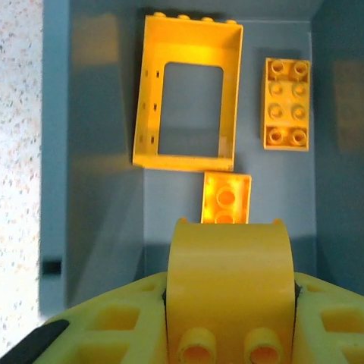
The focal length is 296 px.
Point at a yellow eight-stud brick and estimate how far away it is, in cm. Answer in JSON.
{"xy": [287, 102], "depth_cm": 20.7}
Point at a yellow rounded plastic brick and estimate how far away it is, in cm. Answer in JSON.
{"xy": [230, 265], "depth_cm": 7.3}
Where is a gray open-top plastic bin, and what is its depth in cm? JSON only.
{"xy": [362, 151], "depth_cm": 15.2}
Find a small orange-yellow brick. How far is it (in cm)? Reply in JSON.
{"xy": [226, 198], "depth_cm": 19.7}
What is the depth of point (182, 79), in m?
0.221
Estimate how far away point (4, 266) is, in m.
0.214
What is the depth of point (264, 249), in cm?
7.6
